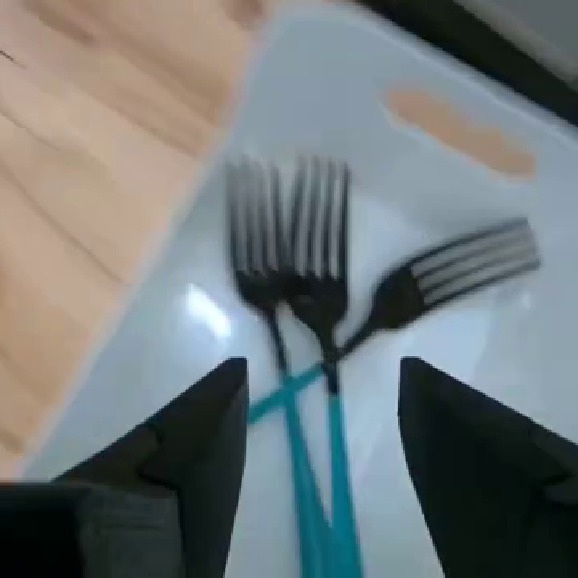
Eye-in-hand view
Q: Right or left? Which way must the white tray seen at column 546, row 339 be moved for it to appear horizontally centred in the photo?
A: left
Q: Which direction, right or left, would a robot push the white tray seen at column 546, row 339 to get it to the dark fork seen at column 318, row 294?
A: left
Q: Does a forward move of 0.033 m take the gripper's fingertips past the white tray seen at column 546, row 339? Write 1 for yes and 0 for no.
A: 0
